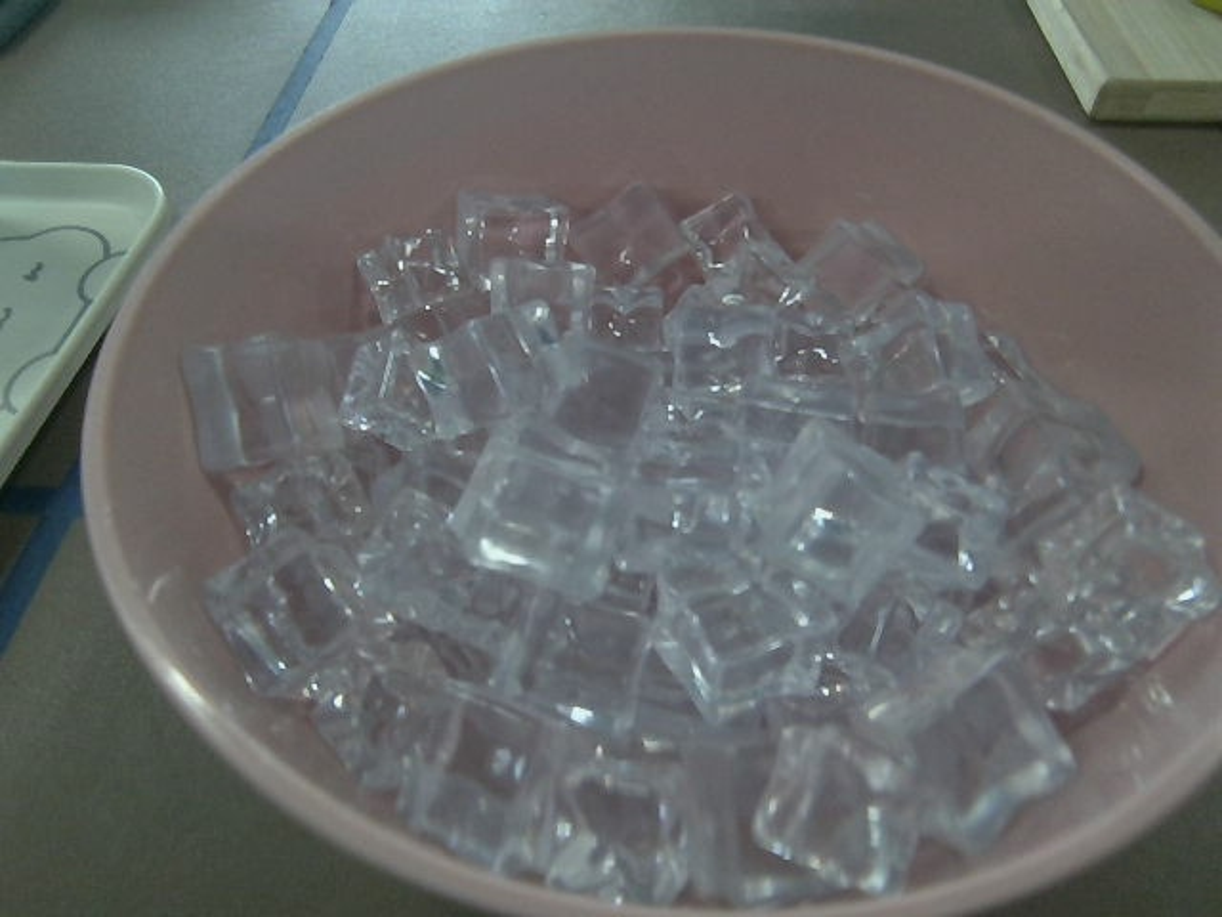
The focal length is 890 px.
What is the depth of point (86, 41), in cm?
42.9
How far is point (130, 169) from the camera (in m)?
0.334
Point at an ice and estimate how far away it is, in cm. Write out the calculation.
Pixel: (499, 224)
Edge pixels: (457, 238), (568, 238)
Apparent size = 568 - 457 = 111 px
True size: about 2.9 cm
Distance from the camera = focal length * true size / apparent size = 890 * 2.9 / 111 = 23.3 cm
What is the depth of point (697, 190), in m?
0.241
